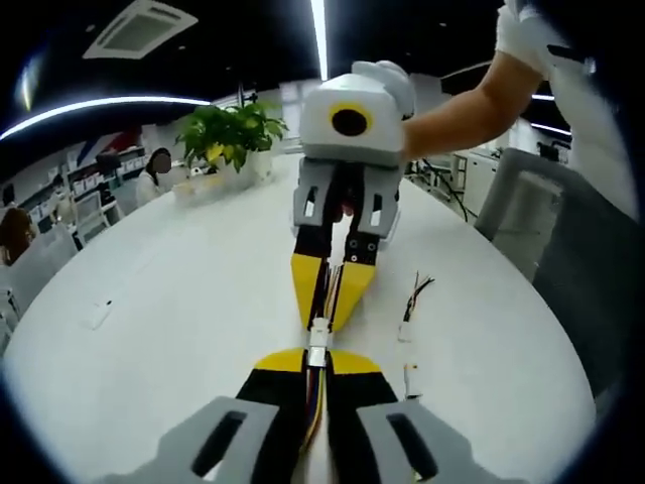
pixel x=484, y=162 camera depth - 1.83 m.
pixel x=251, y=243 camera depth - 0.31 m.
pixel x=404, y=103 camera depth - 0.12 m.
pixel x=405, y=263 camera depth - 0.24 m.
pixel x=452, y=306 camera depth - 0.17 m.
